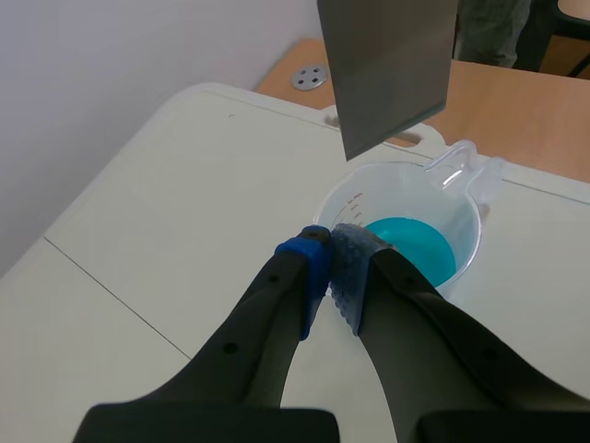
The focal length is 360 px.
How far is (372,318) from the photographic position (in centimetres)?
9.2

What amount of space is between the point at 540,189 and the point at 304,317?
0.881 ft

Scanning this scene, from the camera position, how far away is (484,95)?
628mm

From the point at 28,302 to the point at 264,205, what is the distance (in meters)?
0.260

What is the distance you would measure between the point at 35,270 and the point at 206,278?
208 mm

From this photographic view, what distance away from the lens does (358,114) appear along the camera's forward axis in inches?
6.30

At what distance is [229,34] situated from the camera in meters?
0.688

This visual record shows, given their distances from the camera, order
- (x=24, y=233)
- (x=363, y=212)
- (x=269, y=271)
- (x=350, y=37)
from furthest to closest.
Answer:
(x=24, y=233) → (x=363, y=212) → (x=350, y=37) → (x=269, y=271)

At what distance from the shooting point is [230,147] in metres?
0.400

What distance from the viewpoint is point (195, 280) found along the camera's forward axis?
32.5 cm

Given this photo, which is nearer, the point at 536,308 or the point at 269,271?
the point at 269,271

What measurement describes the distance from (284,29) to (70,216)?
0.630 meters

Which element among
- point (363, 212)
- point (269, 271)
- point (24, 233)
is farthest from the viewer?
point (24, 233)

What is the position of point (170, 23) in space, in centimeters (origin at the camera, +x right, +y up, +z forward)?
(-20.9, 33.5, 58.5)

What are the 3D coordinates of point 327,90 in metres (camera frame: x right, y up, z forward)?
(0.064, 0.299, 0.784)

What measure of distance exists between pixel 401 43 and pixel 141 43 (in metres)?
0.547

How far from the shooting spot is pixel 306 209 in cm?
33.3

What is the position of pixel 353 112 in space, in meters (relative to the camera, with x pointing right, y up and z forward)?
(0.024, 0.051, 0.159)

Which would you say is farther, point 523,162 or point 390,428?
point 523,162

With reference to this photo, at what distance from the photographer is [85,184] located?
0.568m

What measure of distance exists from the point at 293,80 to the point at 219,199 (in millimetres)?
568

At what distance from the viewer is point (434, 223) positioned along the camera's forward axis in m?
0.256

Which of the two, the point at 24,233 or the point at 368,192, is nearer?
the point at 368,192
